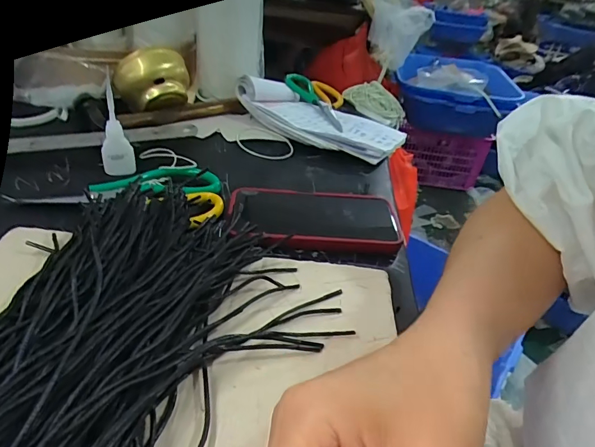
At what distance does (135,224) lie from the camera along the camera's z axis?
30.0cm

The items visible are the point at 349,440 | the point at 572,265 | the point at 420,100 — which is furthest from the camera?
the point at 420,100

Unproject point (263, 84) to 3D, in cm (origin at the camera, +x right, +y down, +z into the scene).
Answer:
(-5.0, -20.4, 62.6)

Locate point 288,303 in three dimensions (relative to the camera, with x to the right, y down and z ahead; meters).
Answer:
(-0.006, 0.057, 0.301)

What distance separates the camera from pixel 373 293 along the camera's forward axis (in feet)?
1.04

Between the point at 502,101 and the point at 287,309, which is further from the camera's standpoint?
the point at 502,101

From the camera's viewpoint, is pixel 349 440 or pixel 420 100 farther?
pixel 420 100

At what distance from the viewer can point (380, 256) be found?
0.39m

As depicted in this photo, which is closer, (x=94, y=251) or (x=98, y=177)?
(x=94, y=251)

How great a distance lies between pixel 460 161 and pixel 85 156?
7.193 ft

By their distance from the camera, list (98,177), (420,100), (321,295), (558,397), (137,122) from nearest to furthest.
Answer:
(558,397), (321,295), (98,177), (137,122), (420,100)

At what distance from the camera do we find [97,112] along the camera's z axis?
1.706 feet

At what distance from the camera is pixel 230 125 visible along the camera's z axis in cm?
58.8

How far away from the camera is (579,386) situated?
0.704 ft

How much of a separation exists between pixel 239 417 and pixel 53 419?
0.09 m

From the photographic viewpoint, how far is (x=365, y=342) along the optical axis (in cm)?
28.1

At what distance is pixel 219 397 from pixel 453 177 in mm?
2375

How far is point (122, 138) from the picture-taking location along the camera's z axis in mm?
445

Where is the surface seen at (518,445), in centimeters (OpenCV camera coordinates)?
(16.6, 16.6, 31.9)

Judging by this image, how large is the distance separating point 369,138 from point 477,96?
1560 mm

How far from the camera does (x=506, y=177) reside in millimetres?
287

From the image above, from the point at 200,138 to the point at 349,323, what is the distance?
347 millimetres

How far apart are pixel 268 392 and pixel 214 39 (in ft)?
1.89
